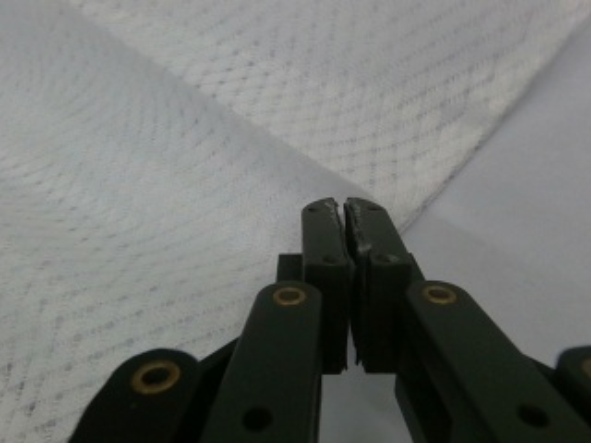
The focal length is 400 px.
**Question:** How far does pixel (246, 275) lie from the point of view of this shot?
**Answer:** About 0.102 m

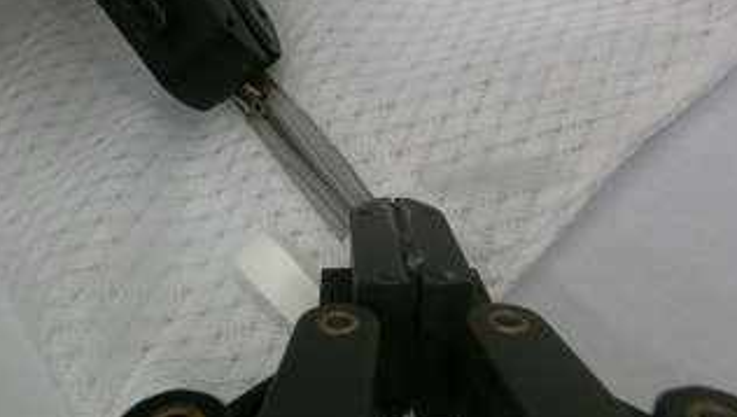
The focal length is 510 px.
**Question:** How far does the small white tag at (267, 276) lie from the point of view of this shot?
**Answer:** About 0.101 m

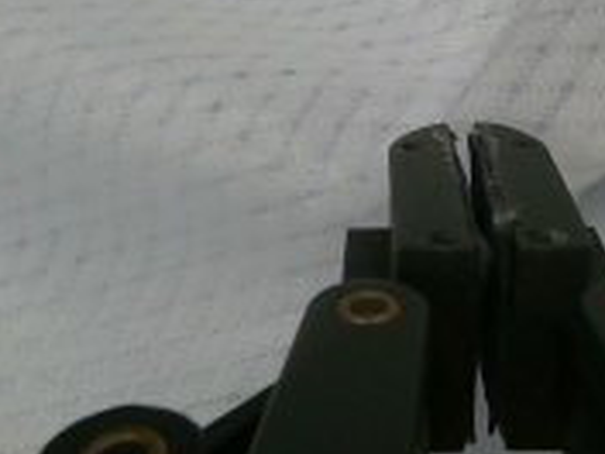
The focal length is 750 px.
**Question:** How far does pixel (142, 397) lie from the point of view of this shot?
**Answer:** About 0.107 m

